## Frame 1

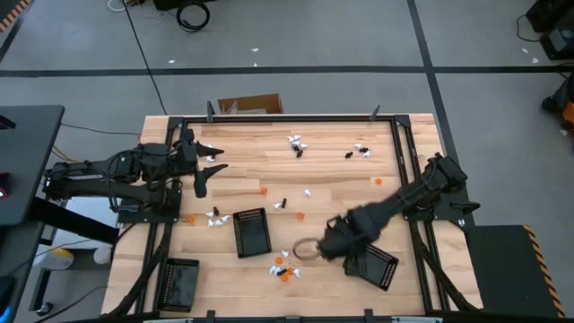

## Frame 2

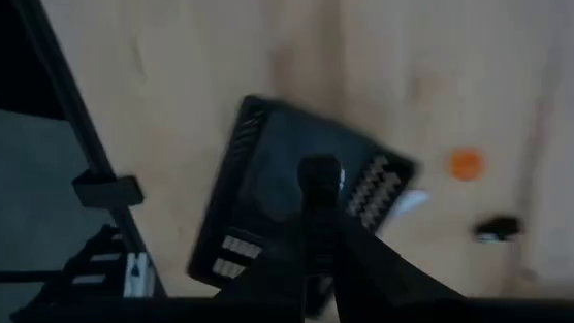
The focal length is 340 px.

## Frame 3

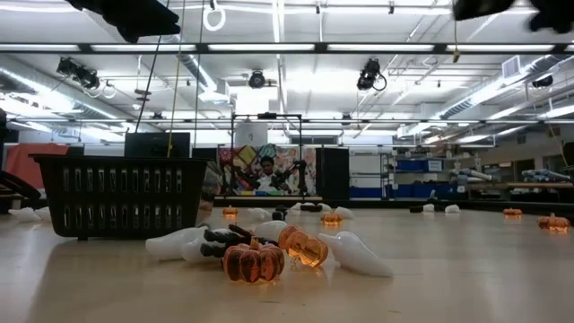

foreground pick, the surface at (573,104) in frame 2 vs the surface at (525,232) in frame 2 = surface at (573,104) in frame 2
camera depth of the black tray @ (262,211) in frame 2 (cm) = 28.1
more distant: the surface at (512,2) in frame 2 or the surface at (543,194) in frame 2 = surface at (543,194) in frame 2
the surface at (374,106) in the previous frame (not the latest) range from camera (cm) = 23.9
